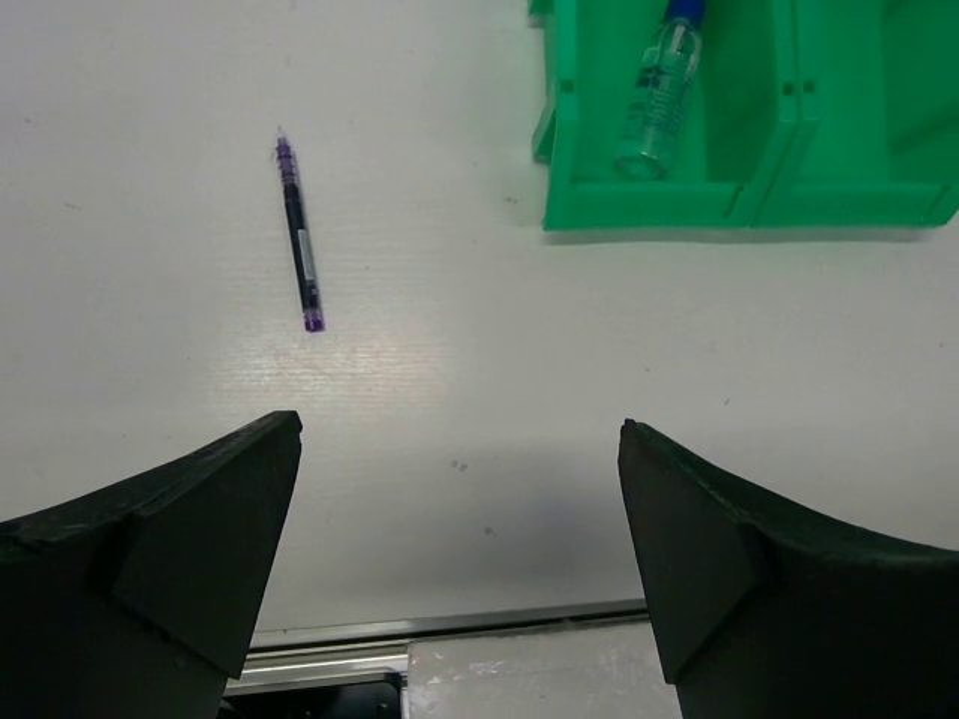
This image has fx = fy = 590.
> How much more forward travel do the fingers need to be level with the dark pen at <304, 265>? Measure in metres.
0.173 metres
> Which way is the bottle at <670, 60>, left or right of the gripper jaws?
Right
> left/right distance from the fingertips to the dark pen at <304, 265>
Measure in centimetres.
Left 9.5 centimetres
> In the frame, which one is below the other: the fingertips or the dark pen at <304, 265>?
The fingertips
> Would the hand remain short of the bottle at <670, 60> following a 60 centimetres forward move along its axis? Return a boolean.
False
